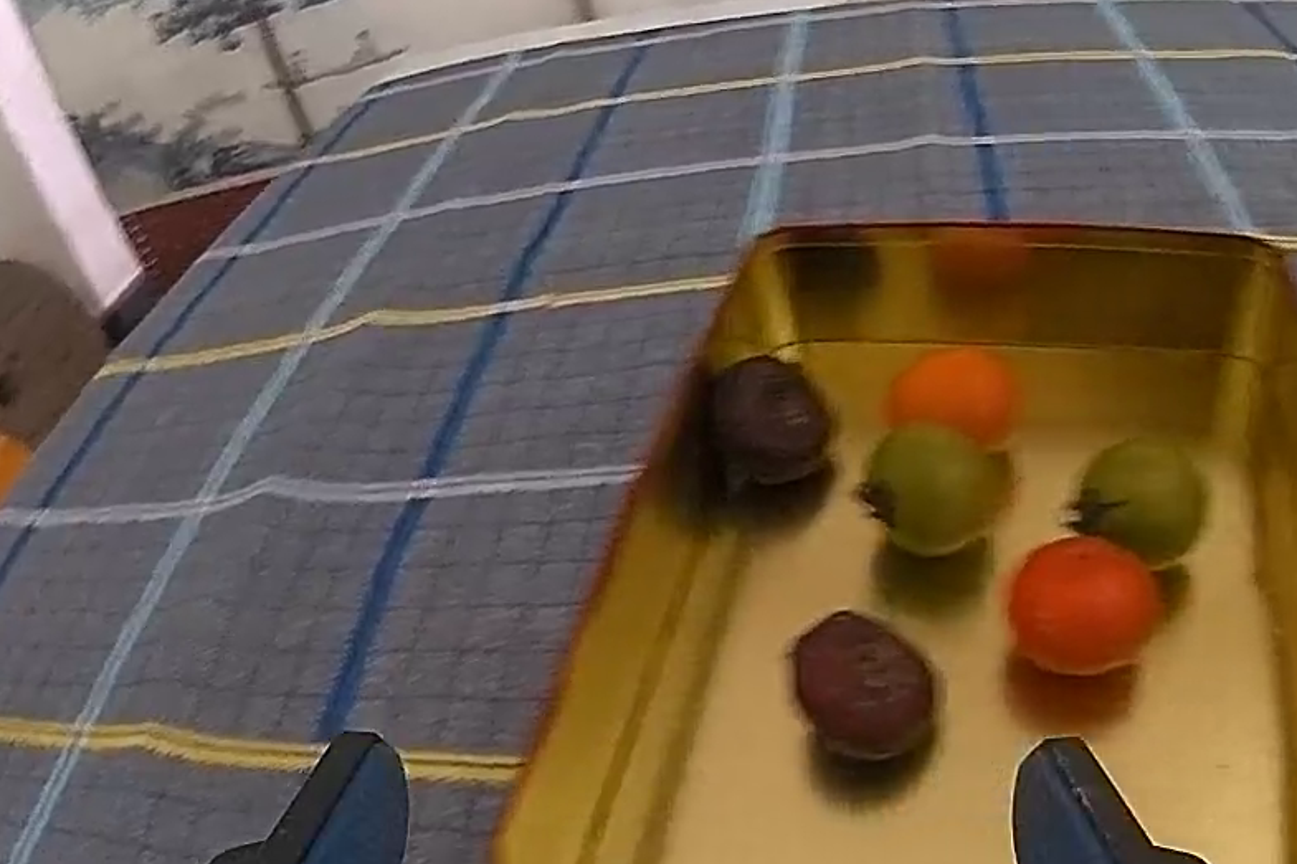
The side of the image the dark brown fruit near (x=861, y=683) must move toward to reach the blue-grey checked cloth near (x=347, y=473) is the left.
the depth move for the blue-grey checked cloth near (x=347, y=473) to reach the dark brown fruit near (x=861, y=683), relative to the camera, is closer
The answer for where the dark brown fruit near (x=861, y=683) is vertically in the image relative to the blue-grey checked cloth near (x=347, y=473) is down.
